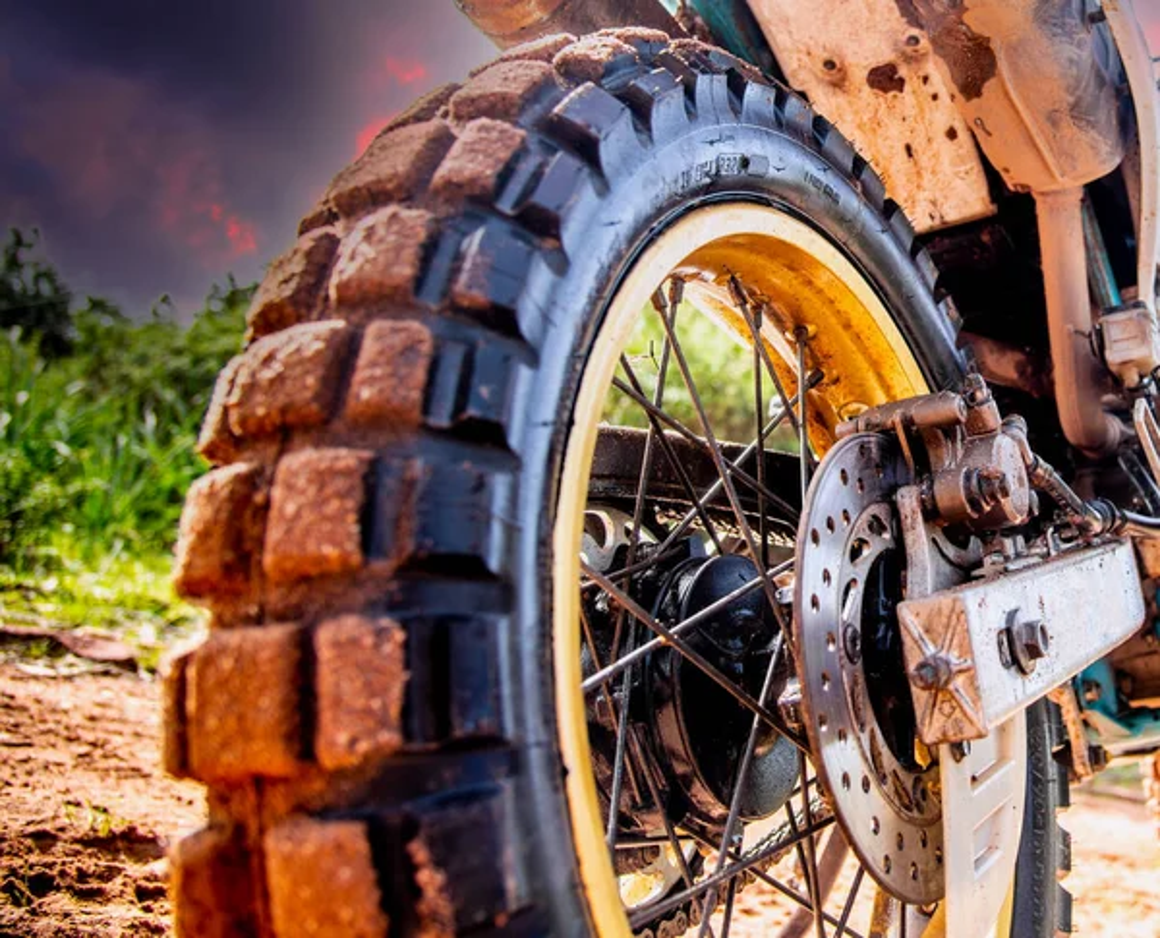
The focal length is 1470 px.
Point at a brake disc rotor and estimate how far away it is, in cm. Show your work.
Pixel: (863, 670)
Edge pixels: (836, 445), (894, 894)
Size in the image = sqrt((894 - 836)**2 + (894 - 445)**2) = 453 px
Real size ~ 21.5 cm
Depth = focal length * real size / size in the image = 1470 * 21.5 / 453 = 69.8 cm
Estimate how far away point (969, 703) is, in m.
0.645
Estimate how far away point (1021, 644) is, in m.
0.682
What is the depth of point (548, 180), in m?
0.591
